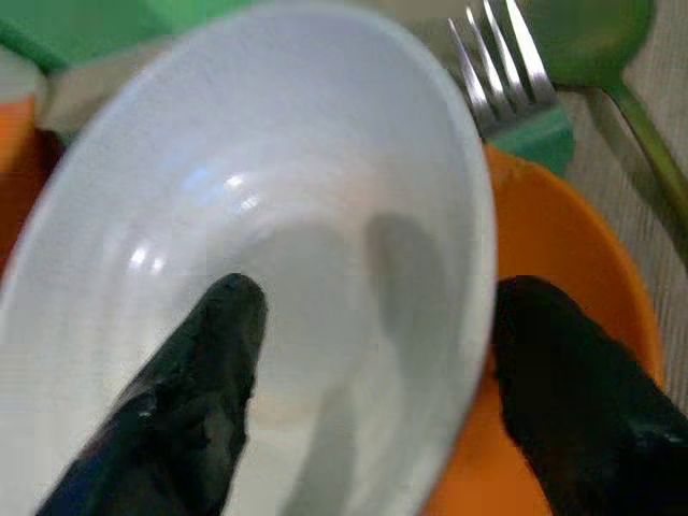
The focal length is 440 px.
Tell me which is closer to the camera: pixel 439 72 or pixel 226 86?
pixel 439 72

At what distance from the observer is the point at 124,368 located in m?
0.16

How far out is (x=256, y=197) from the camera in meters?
0.16

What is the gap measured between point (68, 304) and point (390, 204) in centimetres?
12.3

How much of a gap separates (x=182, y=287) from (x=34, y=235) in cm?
5.2

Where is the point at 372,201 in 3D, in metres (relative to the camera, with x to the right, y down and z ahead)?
(0.008, -0.016, 0.132)

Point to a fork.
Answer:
(511,79)

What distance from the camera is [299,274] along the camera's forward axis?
146mm

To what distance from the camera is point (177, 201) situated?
165 millimetres

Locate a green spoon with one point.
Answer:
(603, 42)

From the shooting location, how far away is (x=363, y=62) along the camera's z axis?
0.374ft

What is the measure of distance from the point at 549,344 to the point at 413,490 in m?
0.03

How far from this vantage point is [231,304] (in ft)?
0.29

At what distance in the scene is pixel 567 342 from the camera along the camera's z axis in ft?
0.23

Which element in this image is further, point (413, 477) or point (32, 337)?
point (32, 337)

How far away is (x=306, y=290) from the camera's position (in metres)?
0.14

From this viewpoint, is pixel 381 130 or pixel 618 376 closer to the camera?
pixel 618 376

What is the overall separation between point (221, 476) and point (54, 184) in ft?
0.43

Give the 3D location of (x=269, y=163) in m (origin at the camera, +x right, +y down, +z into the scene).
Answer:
(-0.027, -0.032, 0.156)
